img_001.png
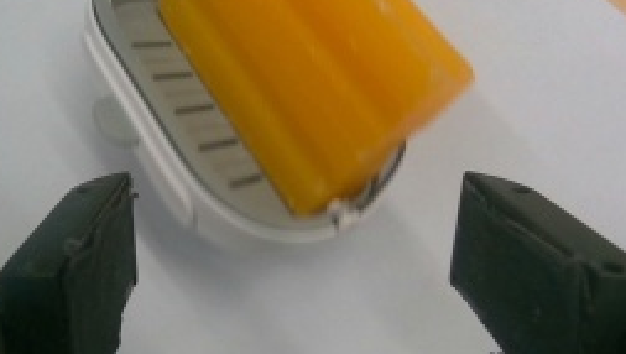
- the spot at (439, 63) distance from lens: 16.3 cm
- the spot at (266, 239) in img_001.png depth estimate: 18.1 cm
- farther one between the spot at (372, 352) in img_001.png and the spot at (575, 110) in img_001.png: The spot at (575, 110) in img_001.png
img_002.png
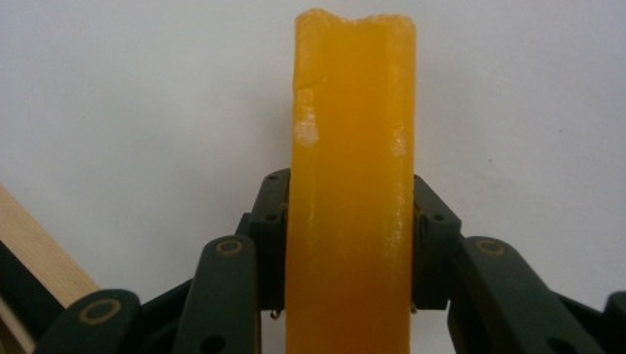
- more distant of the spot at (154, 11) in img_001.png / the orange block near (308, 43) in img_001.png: The spot at (154, 11) in img_001.png
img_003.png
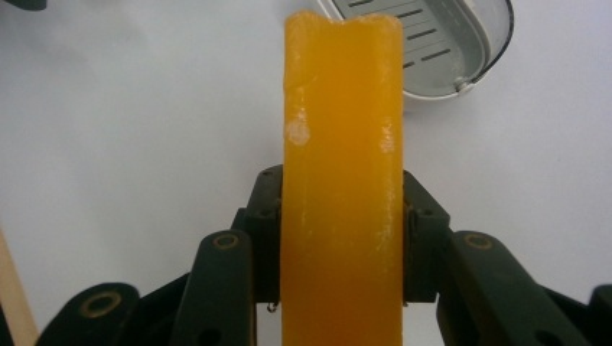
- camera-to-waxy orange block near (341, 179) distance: 7.7 cm
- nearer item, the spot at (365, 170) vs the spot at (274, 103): The spot at (365, 170)
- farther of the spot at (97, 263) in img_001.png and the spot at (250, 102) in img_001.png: The spot at (250, 102) in img_001.png
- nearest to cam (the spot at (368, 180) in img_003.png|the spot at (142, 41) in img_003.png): The spot at (368, 180) in img_003.png
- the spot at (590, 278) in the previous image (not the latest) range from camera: 13.2 cm
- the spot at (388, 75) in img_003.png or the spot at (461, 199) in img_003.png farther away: The spot at (461, 199) in img_003.png
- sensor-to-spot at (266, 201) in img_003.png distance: 8.7 cm
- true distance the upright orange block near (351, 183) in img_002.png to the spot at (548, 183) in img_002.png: 10.7 cm
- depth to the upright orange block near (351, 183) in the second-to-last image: 7.5 cm
